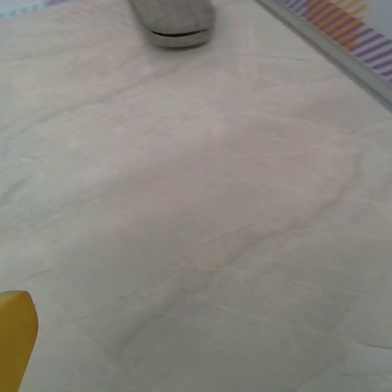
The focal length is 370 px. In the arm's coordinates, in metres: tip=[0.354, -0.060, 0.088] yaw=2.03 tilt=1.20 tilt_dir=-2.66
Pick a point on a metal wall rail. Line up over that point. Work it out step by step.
Metal wall rail: at (384, 95)
Going straight down, the gripper lands at: (230, 383)
Error right in the image ≈ 0.122 m
Error up in the image ≈ 0.187 m
Image right, in the arm's axes = (cos(yaw), sin(yaw)) = (cos(2.03), sin(2.03)) = (-0.443, 0.896)
Image up, in the arm's axes = (-sin(yaw), cos(yaw)) = (-0.896, -0.443)
Move = error right * image right + error up * image up = 0.122 * (-0.443, 0.896) + 0.187 * (-0.896, -0.443) = (-0.222, 0.026) m
Goal = tip + move = (0.354, -0.060) + (-0.222, 0.026) = (0.132, -0.034) m
Length of the move = sqrt((-0.222)^2 + 0.026^2) = 0.224 m
Lined up already (within 0.02 m)? 0.224 >= 0.02, so no
